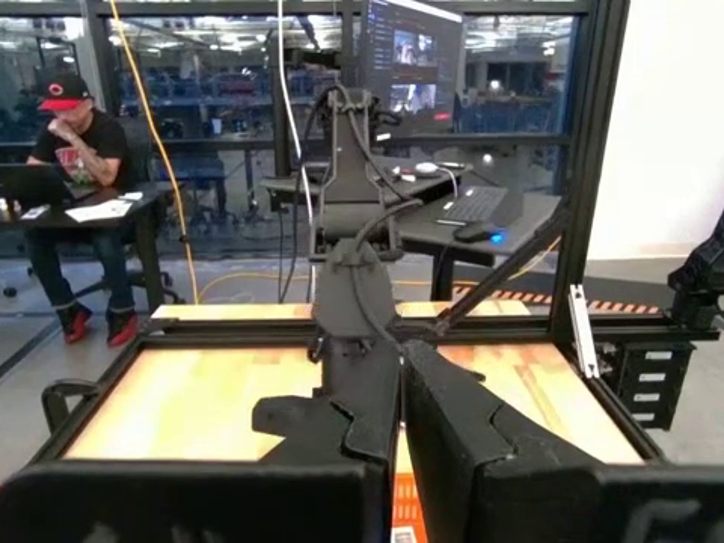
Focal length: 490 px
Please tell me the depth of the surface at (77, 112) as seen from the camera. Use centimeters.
201.5 centimeters
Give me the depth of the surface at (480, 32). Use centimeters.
336.5 centimeters
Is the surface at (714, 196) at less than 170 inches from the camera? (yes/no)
yes
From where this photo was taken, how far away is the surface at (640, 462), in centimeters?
55.3 centimeters
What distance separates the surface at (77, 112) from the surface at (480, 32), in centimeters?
260.3 centimeters
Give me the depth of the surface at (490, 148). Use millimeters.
3497 millimeters
